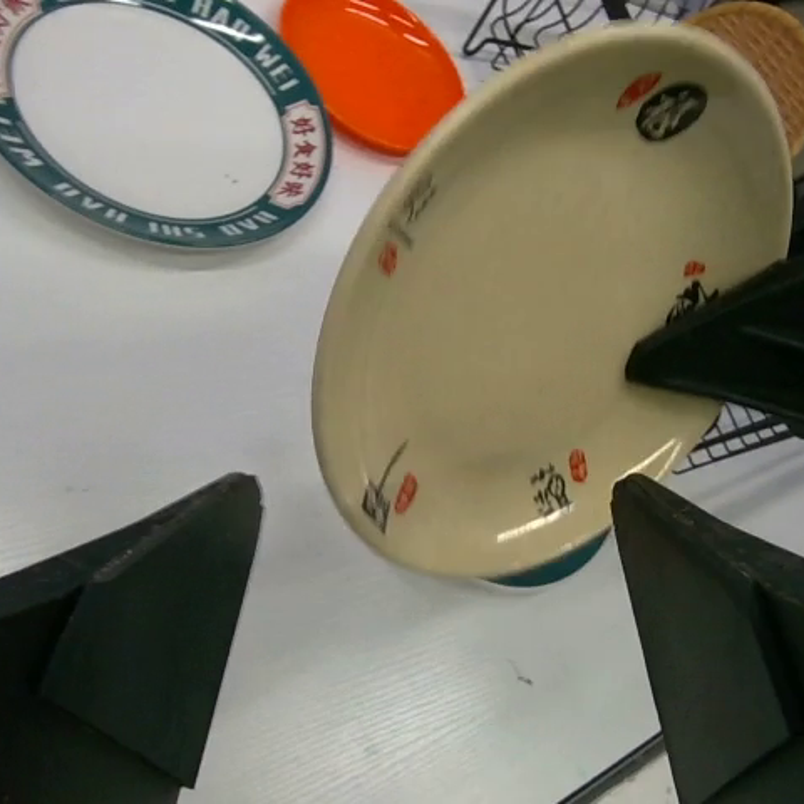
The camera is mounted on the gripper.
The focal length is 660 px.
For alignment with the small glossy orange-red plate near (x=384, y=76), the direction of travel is left.
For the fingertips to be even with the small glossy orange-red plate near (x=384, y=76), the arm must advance 0.43 m.
